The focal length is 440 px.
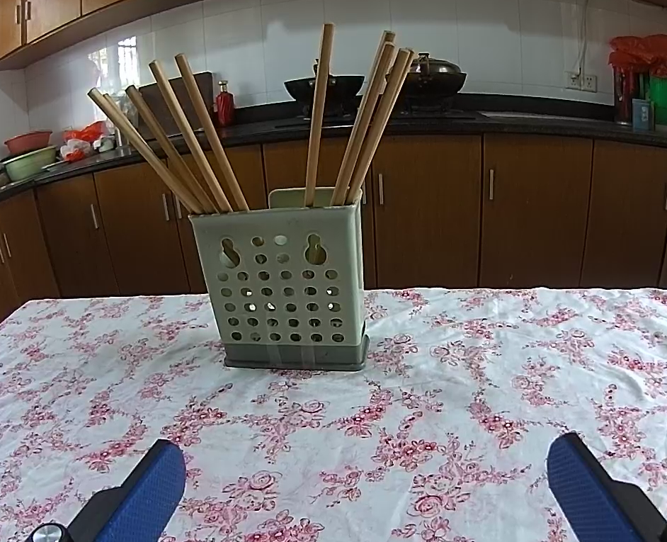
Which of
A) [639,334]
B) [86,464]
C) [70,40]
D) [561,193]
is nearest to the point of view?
[86,464]

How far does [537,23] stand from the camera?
5.297ft

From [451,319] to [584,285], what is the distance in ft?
4.410

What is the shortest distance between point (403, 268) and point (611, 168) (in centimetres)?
85.6

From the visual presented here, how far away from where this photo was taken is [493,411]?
29.3cm

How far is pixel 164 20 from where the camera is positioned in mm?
1836

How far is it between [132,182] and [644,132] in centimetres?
199.3

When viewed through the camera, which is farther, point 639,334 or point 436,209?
point 436,209

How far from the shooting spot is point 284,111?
6.312 ft

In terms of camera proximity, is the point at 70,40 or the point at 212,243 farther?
the point at 70,40

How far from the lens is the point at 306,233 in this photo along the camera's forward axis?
317 millimetres

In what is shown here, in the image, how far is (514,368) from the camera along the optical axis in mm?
343

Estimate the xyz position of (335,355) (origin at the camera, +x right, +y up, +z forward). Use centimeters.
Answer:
(0.2, -7.0, 36.0)

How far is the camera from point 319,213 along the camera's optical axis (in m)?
0.308

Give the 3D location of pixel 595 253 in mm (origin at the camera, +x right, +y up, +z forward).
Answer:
(970, 87, 1423)

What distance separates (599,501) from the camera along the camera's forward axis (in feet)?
0.233

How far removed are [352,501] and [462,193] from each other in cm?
133.2

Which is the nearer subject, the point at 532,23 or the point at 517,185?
the point at 517,185

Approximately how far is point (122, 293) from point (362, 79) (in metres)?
1.333

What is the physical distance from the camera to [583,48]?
161.2 cm

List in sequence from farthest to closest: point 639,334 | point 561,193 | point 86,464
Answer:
point 561,193 > point 639,334 > point 86,464

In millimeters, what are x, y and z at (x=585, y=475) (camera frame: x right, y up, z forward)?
(57, -46, 79)

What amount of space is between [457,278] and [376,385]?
127.8 cm
